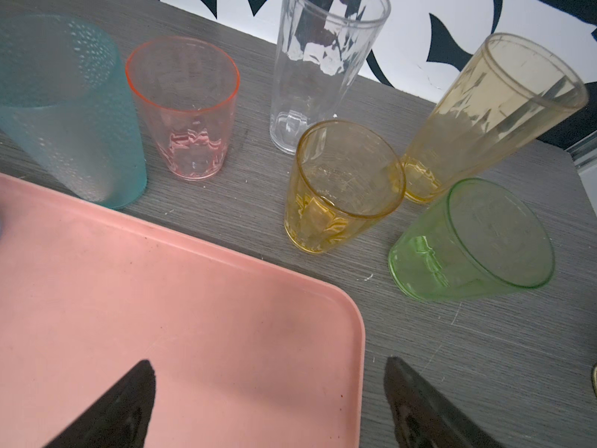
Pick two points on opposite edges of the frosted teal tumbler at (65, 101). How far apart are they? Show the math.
Actual span: about 8.1 cm
Opposite edges: (22, 148), (116, 47)
Span in the image = sqrt((116 - 22)^2 + (148 - 47)^2) = 138 px
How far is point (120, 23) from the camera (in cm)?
34.8
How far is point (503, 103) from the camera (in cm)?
19.1
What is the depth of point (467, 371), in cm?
22.4
